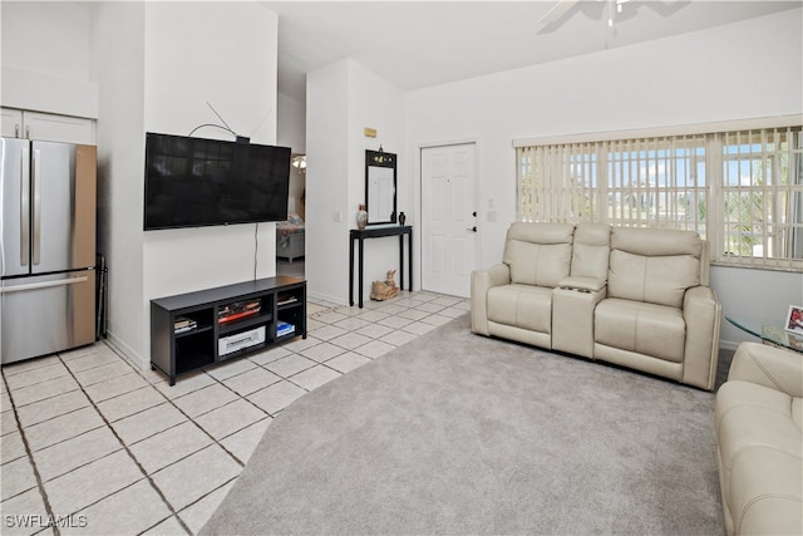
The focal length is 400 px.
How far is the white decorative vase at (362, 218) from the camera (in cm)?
463.7
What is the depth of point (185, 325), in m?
2.70
